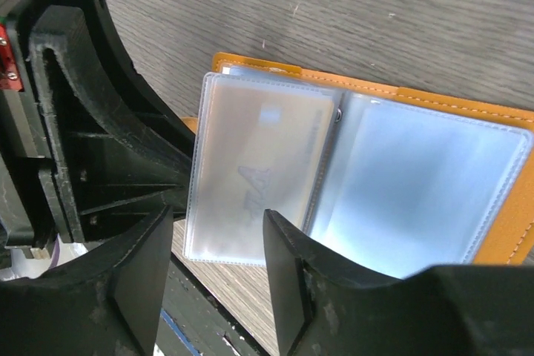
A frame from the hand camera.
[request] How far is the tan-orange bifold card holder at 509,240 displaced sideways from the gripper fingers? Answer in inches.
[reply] right 4.2 in
